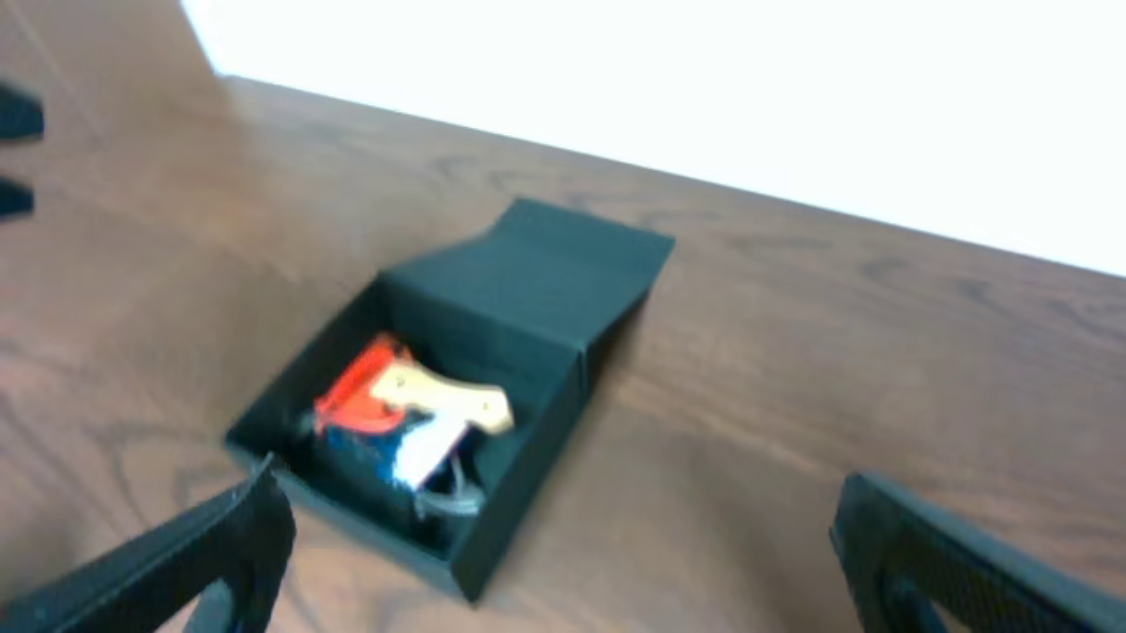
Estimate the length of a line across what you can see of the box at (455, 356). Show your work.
Real size ~ 21.4 cm
Edge pixels: (355, 299), (573, 423)
Size in pixels = sqrt((573 - 355)**2 + (423 - 299)**2) = 251 px
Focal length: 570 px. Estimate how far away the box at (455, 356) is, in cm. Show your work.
Depth = focal length * real size / size in pixels = 570 * 21.4 / 251 = 48.6 cm
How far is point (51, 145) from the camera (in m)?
0.836
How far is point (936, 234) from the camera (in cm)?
61.6
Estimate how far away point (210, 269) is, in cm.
63.1
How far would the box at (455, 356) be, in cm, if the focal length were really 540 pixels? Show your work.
Depth = focal length * real size / size in pixels = 540 * 21.4 / 251 = 46.0 cm
